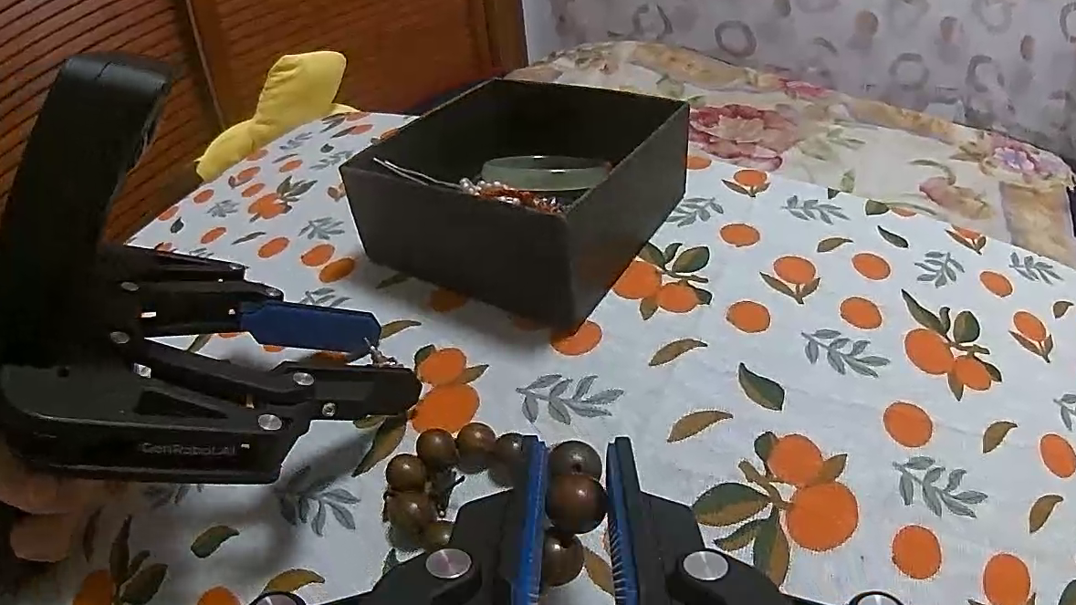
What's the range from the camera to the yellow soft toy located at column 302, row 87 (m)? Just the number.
0.589
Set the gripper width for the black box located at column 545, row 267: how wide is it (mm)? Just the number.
158
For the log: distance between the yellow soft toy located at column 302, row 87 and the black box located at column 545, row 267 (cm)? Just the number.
56.0
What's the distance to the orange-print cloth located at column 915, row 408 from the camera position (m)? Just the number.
0.187
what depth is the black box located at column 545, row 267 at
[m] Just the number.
0.215
